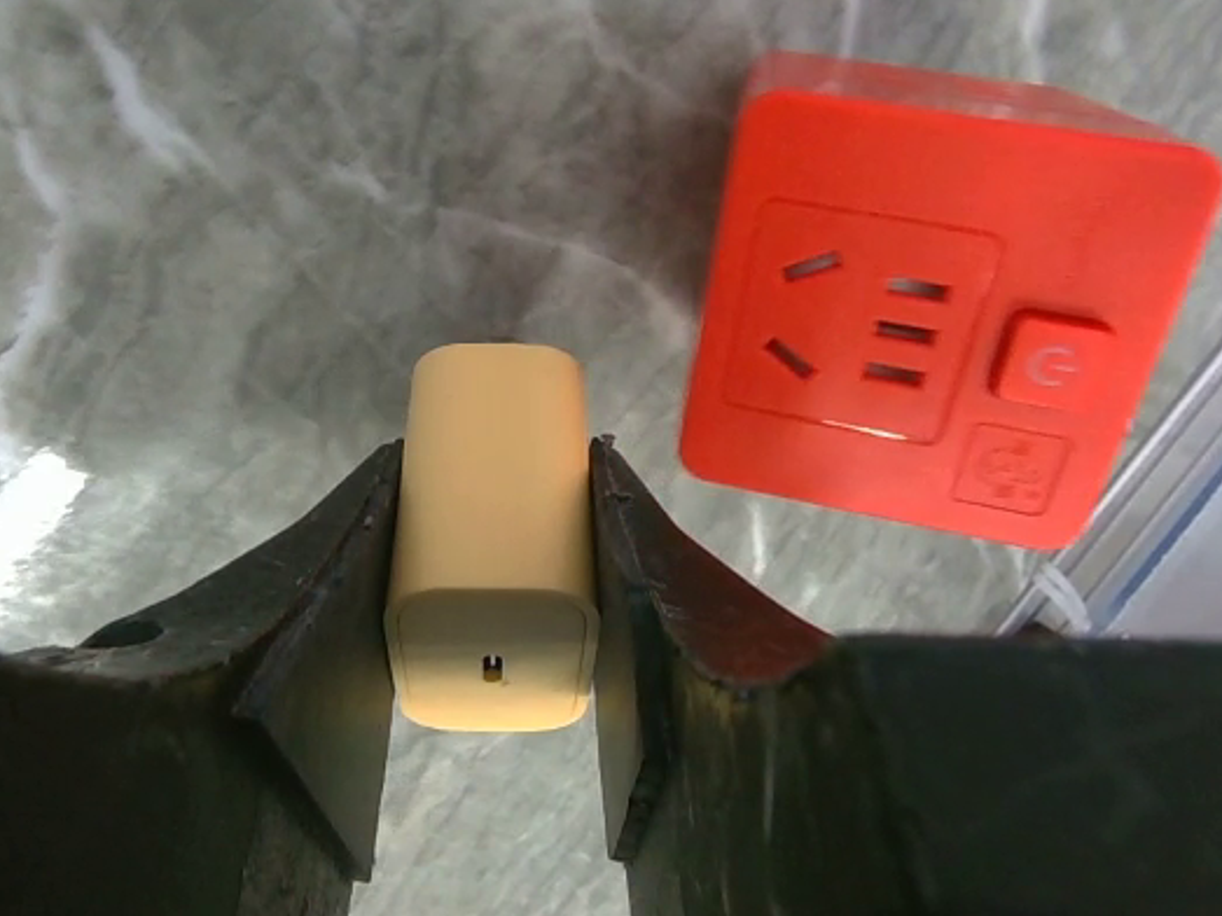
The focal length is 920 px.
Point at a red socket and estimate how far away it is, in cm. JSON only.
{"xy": [935, 328], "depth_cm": 12.4}
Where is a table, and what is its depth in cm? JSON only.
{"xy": [120, 153], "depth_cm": 12.6}
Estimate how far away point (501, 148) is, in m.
0.153
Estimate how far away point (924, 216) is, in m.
0.119
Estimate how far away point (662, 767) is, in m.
0.060
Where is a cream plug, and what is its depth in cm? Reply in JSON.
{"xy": [494, 576], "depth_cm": 11.3}
